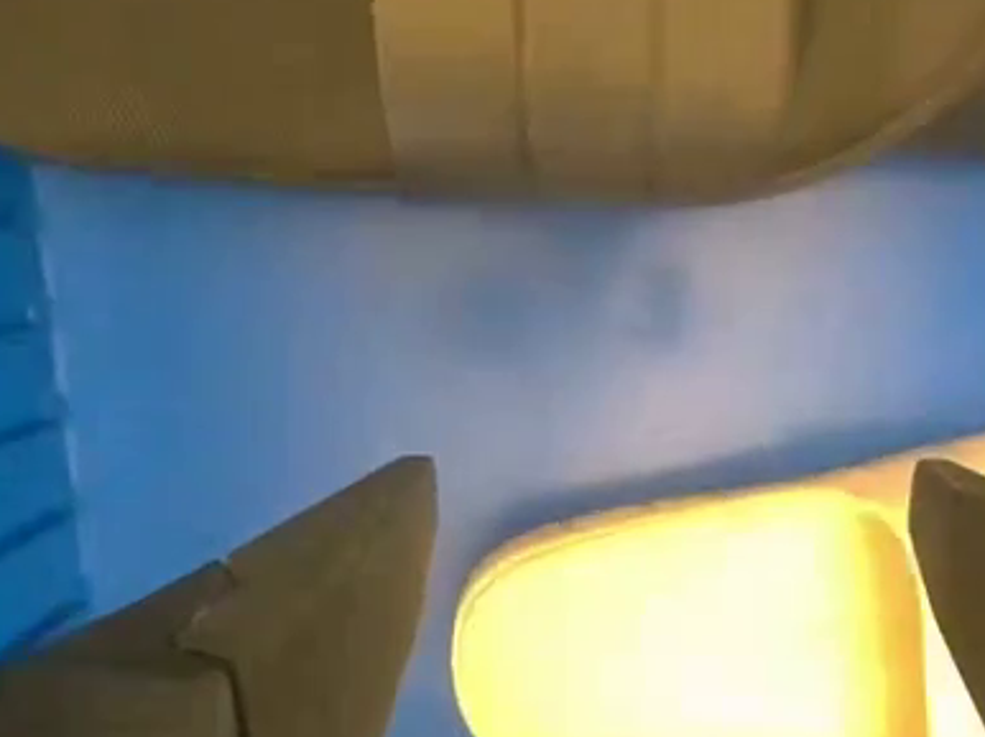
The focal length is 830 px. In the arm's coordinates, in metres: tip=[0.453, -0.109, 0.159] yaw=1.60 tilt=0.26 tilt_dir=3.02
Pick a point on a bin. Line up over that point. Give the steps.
Bin: at (108, 358)
Spot straight below the gripper: (608, 382)
Offset right in the image ≈ -0.163 m
Offset up in the image ≈ 0.008 m
Image right, in the arm's axes = (cos(yaw), sin(yaw)) = (cos(1.60), sin(1.60)) = (-0.029, 1.000)
Image up, in the arm's axes = (-sin(yaw), cos(yaw)) = (-1.000, -0.029)
Move = offset right · image right + offset up · image up = -0.163 · (-0.029, 1.000) + 0.008 · (-1.000, -0.029) = (-0.003, -0.163) m
Goal = tip + move = (0.453, -0.109) + (-0.003, -0.163) = (0.450, -0.272) m
Distance to move = √((-0.003)² + (-0.163)²) = 0.163 m
Lined up before moving (within 0.02 m)? 0.163 ≥ 0.02, so no
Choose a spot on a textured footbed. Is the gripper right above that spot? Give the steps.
Textured footbed: at (697, 631)
Spot straight below the gripper: (608, 382)
Offset right in the image ≈ 0.027 m
Offset up in the image ≈ -0.076 m
Image right, in the arm's axes = (cos(yaw), sin(yaw)) = (cos(1.60), sin(1.60)) = (-0.029, 1.000)
Image up, in the arm's axes = (-sin(yaw), cos(yaw)) = (-1.000, -0.029)
Move = offset right · image right + offset up · image up = 0.027 · (-0.029, 1.000) + (-0.076) · (-1.000, -0.029) = (0.075, 0.029) m
Goal = tip + move = (0.453, -0.109) + (0.075, 0.029) = (0.528, -0.080) m
Distance to move = √(0.075² + 0.029²) = 0.080 m
Lined up (within 0.02 m)? 0.080 ≥ 0.02, so no
